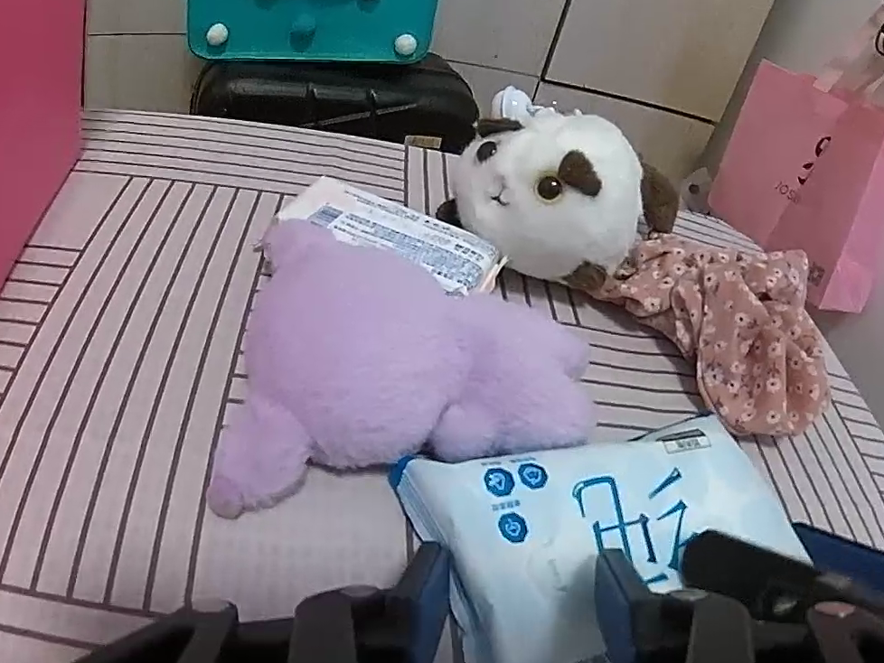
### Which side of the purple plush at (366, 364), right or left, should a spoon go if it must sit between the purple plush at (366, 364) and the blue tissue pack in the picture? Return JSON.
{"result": "right"}

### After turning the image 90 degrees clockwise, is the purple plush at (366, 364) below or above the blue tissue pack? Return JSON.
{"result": "above"}

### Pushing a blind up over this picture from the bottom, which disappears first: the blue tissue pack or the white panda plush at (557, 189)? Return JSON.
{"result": "the blue tissue pack"}

